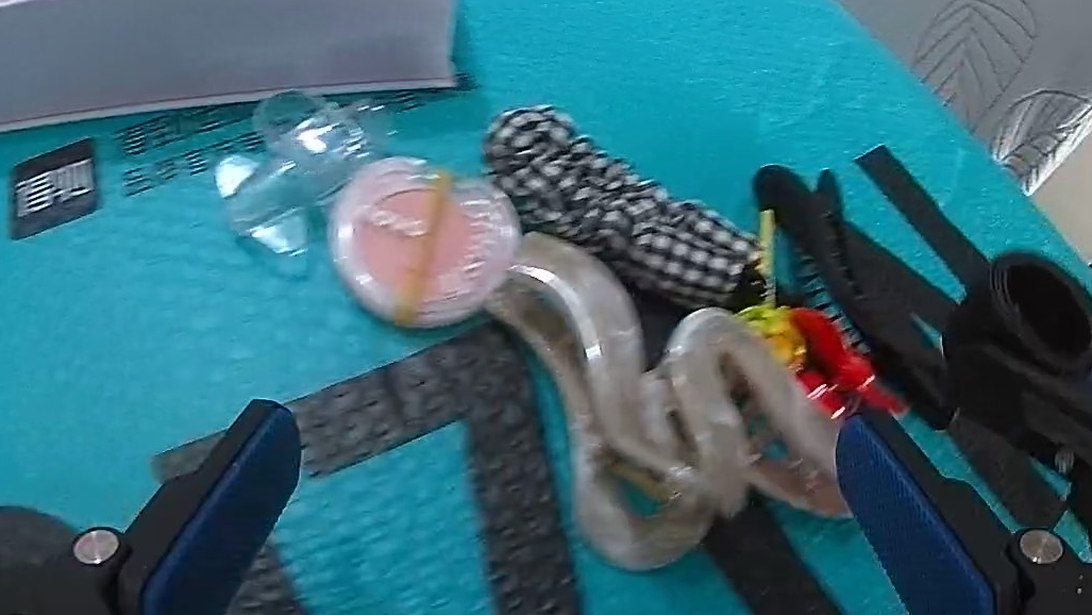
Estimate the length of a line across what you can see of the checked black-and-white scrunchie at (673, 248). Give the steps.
Actual size: about 9.0 cm
Edge pixels: (486, 133), (737, 296)
Size in pixels = sqrt((737 - 486)^2 + (296 - 133)^2) = 299 px
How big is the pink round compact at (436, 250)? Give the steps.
Actual size: about 5.3 cm
Edge pixels: (331, 216), (504, 273)
Size in pixels = sqrt((504 - 331)^2 + (273 - 216)^2) = 182 px
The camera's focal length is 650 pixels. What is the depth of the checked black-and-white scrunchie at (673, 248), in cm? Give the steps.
Distance = focal length * actual size / size in pixels = 650 * 9.0 / 299 = 19.6 cm
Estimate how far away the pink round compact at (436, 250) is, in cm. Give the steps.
Distance = focal length * actual size / size in pixels = 650 * 5.3 / 182 = 18.9 cm
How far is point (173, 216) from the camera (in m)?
0.184
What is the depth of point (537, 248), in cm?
18.8
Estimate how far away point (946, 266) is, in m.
0.241
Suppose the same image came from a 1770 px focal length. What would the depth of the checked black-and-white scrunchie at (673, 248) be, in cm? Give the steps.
Distance = focal length * actual size / size in pixels = 1770 * 9.0 / 299 = 53.3 cm
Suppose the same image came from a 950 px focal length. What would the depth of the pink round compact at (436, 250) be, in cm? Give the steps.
Distance = focal length * actual size / size in pixels = 950 * 5.3 / 182 = 27.7 cm
